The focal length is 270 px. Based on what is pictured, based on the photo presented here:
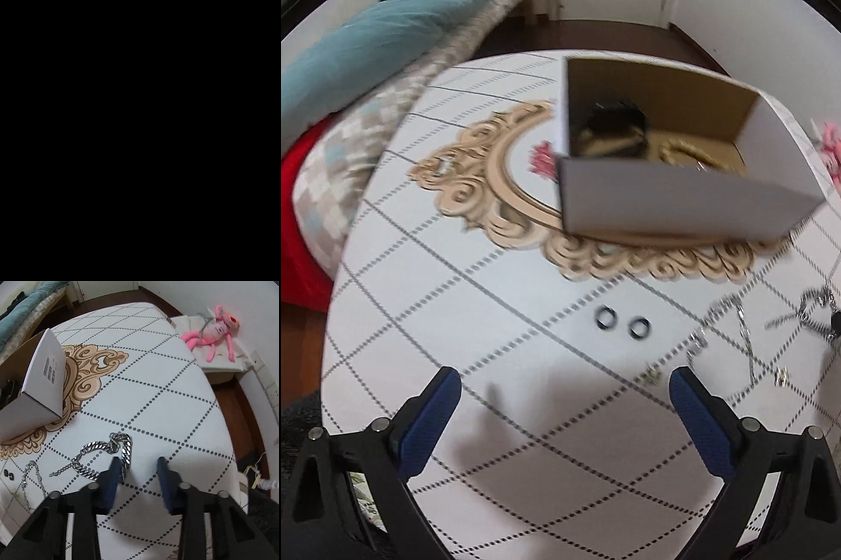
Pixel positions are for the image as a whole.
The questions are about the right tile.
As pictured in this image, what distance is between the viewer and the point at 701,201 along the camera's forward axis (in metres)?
0.129

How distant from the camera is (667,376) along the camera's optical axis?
0.471 feet

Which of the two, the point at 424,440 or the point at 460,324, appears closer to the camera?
the point at 424,440

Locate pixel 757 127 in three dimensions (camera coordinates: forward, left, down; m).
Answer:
(0.158, -0.175, -0.140)

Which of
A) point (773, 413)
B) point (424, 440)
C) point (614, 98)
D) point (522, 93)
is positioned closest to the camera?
point (424, 440)

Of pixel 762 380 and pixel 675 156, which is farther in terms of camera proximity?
pixel 675 156

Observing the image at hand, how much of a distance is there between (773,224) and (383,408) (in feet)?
1.013

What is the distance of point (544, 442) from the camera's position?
13.5 centimetres

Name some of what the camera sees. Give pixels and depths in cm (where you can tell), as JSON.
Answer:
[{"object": "rings", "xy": [634, 330]}, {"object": "box", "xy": [670, 212], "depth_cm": 14.4}, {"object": "black band", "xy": [616, 118]}]

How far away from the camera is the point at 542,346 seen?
15.3cm

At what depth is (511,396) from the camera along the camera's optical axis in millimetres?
144

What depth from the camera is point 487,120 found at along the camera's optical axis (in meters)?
0.221

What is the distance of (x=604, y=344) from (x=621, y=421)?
48 mm

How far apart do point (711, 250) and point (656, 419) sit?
0.121 metres

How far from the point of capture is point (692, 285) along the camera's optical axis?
161 mm

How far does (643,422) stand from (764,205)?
0.153 metres

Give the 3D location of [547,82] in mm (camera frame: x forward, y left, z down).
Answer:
(241, 16, -227)

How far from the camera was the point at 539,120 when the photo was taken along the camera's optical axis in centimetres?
21.6
